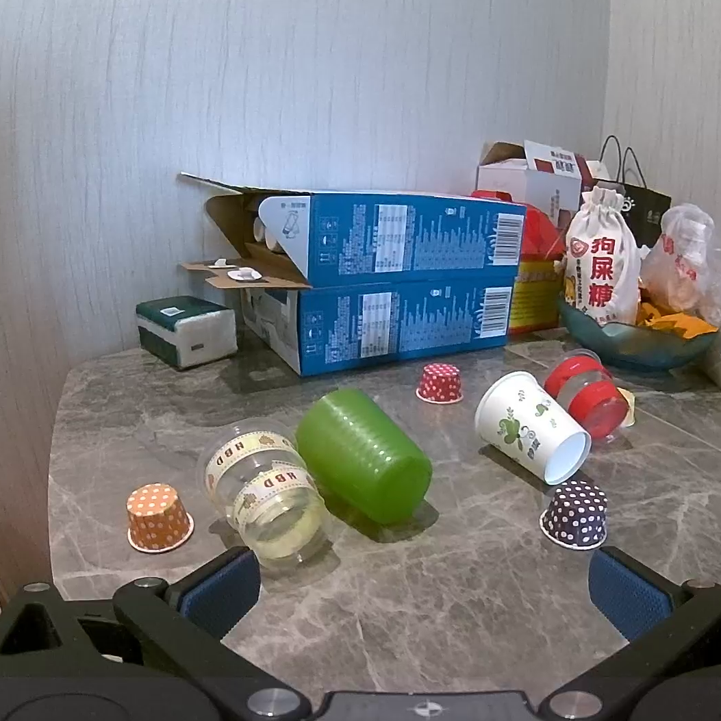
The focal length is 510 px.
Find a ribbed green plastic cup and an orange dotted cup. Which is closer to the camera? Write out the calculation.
Ribbed green plastic cup: at (352, 447), depth ≈ 33.1 cm
Orange dotted cup: at (158, 518), depth ≈ 29.3 cm
Depths: 29.3 < 33.1
Closer to the camera: orange dotted cup
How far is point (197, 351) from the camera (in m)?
0.57
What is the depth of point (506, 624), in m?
0.27
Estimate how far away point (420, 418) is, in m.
0.49
